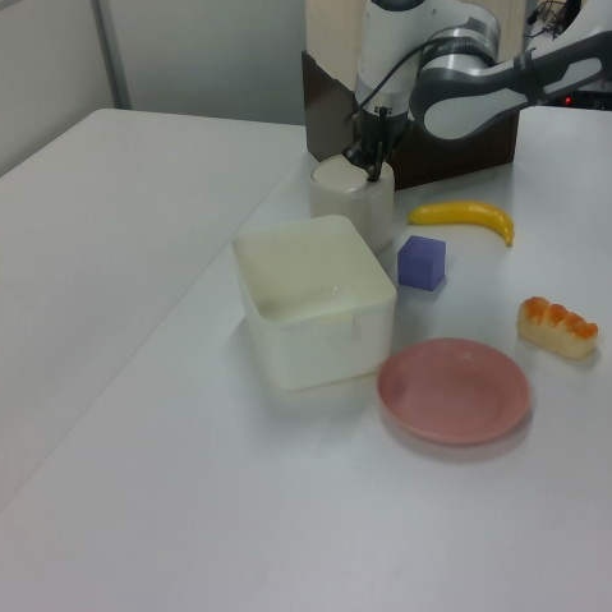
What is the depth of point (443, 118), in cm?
94.5
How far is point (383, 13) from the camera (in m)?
0.948
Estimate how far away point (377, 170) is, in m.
1.258
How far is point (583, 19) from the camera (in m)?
0.867
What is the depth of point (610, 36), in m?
0.853
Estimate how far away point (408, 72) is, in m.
1.026
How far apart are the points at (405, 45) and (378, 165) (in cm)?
28.9
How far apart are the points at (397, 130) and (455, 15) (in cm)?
20.6
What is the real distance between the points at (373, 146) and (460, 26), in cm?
25.5
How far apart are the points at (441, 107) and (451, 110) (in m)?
0.013
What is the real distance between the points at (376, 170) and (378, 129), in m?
0.132
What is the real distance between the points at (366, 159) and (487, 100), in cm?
31.7
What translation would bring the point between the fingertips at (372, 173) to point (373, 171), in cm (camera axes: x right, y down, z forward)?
0.0, 0.1, -2.0
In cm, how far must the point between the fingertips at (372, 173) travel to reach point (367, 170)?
2.2
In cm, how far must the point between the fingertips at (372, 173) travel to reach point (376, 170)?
2.3
